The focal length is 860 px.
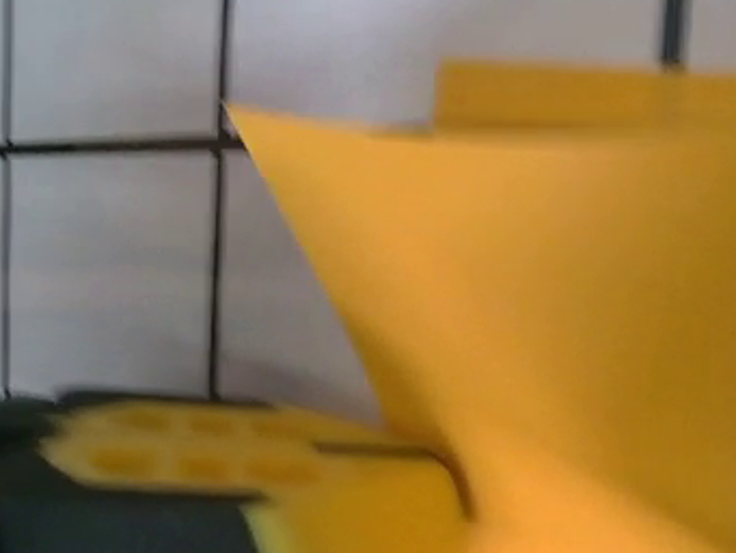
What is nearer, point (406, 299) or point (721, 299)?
point (721, 299)

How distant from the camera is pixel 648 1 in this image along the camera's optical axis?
12.1 cm

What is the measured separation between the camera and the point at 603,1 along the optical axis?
126mm

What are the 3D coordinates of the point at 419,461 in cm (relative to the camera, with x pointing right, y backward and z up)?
(0.8, -13.7, -3.0)

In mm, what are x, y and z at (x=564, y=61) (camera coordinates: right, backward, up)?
(30, -130, 33)

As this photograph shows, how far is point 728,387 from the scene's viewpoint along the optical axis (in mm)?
110

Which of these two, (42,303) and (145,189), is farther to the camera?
(42,303)

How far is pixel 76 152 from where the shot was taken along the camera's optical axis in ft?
0.747

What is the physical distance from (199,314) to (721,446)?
11.9 centimetres

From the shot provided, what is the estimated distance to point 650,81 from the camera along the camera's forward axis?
121 millimetres

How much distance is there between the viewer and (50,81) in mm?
235

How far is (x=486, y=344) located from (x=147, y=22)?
0.122 m

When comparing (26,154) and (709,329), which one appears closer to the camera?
(709,329)

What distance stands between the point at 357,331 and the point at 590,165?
0.053m

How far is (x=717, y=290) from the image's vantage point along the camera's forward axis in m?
0.110

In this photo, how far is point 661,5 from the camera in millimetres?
120

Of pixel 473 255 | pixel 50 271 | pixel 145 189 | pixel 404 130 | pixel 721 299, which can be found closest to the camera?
pixel 721 299

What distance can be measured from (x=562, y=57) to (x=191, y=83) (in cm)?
9.3

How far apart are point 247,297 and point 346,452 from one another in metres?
0.055

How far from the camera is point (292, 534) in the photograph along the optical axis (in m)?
0.113

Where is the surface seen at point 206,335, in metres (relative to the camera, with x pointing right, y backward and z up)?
(-0.036, -0.191, -0.013)

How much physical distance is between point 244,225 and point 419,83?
53 mm

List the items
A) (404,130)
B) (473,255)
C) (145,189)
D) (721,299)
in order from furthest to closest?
(145,189) → (404,130) → (473,255) → (721,299)
